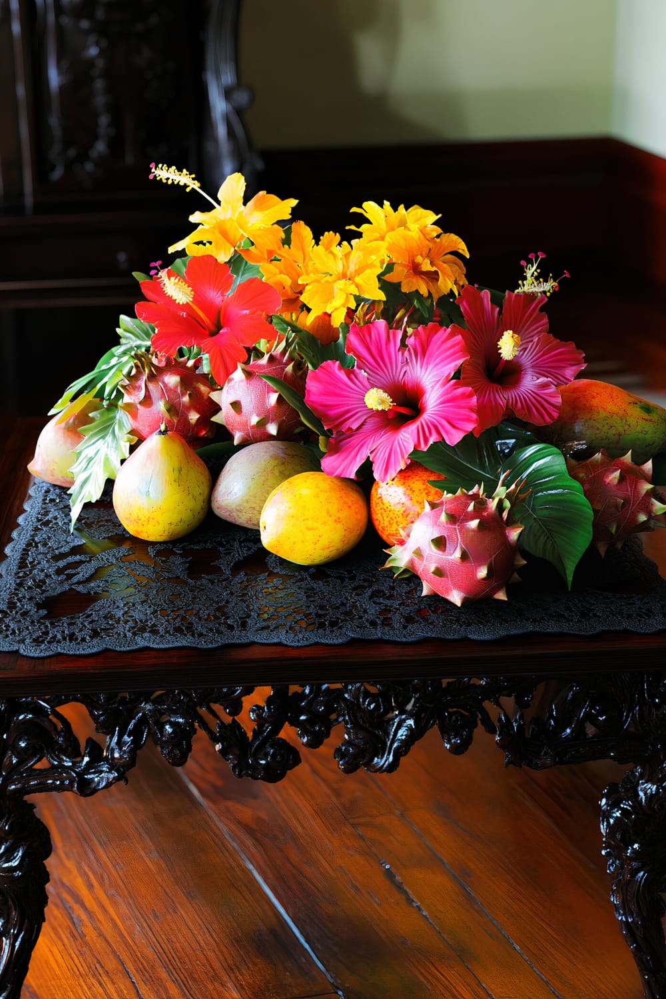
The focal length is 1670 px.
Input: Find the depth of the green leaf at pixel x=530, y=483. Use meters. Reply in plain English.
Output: About 1.35 m from the camera.
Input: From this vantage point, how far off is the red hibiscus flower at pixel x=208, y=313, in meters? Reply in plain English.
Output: That's 1.41 m.
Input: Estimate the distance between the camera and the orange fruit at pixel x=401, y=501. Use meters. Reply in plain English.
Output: Around 1.36 m.
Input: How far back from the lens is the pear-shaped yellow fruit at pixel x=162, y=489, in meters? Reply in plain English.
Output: Maybe 1.38 m.
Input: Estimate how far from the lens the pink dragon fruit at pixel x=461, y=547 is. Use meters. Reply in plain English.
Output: Approximately 1.28 m.
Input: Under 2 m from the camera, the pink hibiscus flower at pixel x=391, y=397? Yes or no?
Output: yes
